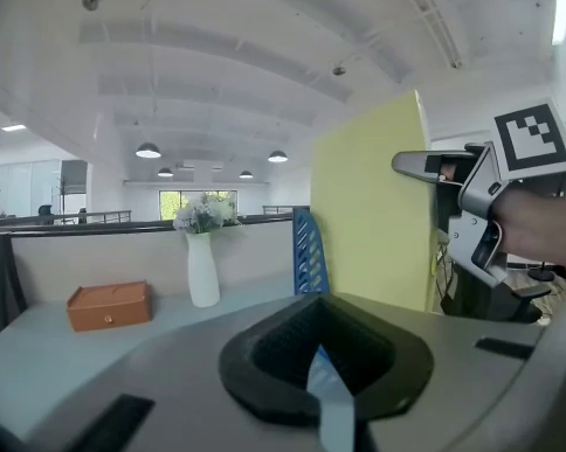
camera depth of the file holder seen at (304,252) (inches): 13.6
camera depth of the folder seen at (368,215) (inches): 9.1
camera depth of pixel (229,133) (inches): 190.1
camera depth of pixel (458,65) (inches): 49.6
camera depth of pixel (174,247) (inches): 23.5
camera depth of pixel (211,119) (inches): 171.4
